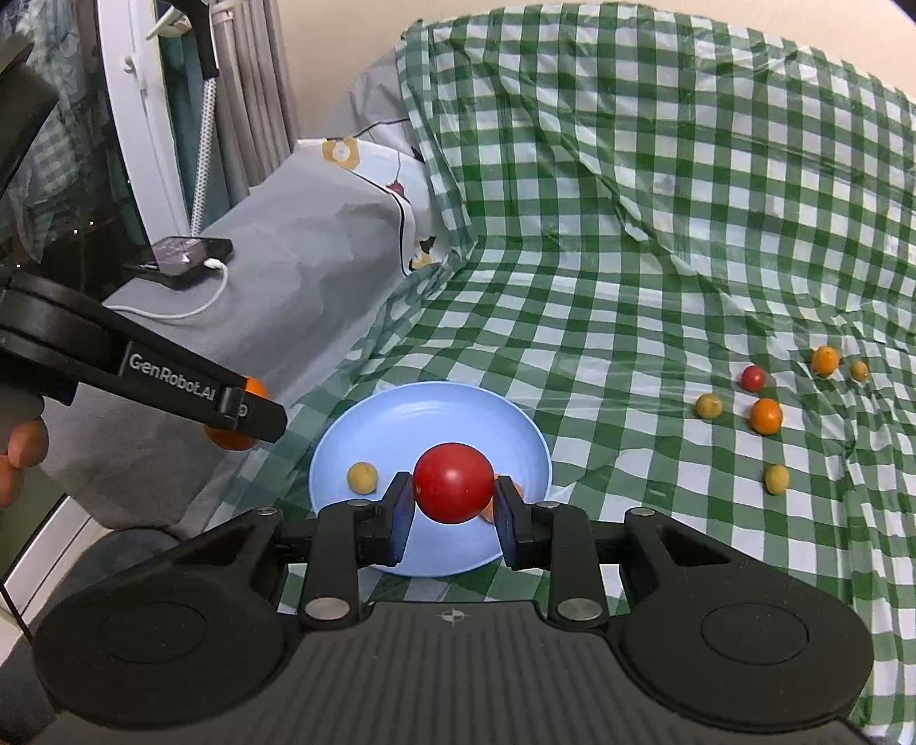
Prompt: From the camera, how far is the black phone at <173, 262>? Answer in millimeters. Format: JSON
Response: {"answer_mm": 349}

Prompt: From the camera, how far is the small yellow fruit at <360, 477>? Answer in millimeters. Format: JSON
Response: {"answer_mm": 337}

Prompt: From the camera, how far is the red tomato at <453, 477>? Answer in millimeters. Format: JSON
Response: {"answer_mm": 125}

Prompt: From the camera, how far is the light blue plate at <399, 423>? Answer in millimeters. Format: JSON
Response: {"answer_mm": 398}

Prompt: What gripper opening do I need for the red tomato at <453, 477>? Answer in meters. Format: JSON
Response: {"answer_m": 0.025}

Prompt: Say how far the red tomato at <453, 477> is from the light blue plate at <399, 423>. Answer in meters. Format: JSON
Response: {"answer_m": 0.278}

